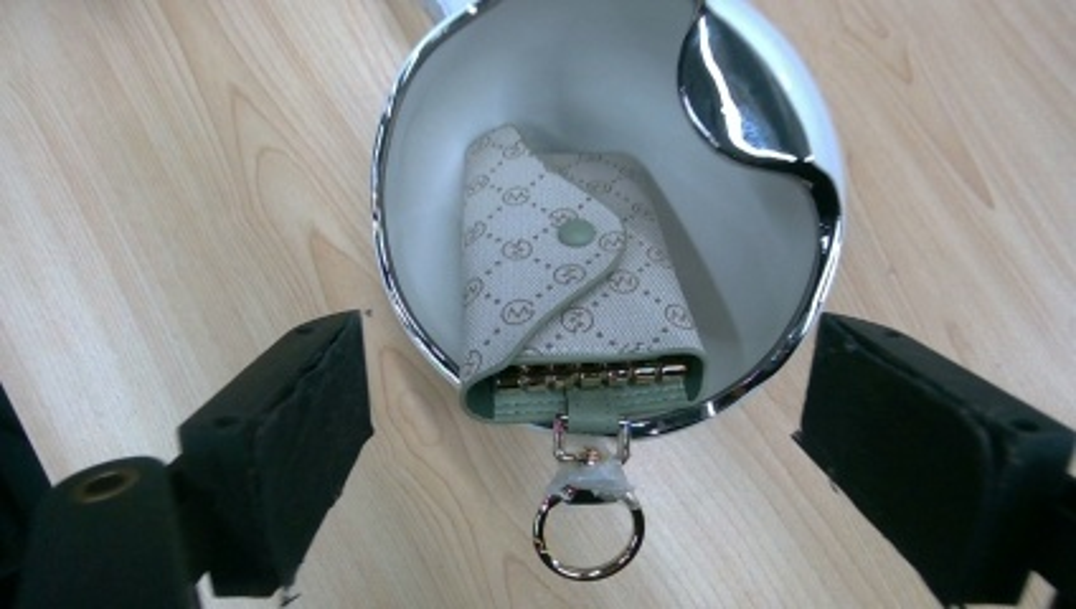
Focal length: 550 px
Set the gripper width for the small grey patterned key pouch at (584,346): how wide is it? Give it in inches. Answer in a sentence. The true width of the small grey patterned key pouch at (584,346) is 2.3 in.
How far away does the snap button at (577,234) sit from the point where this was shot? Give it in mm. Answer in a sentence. From where the picture was taken, the snap button at (577,234) is about 156 mm away.
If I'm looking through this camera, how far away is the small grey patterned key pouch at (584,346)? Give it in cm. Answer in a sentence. The small grey patterned key pouch at (584,346) has a depth from the camera of 13.6 cm.
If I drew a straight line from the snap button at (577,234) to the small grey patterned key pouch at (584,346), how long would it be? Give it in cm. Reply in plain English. Straight-line distance, the snap button at (577,234) to the small grey patterned key pouch at (584,346): 3.6 cm.
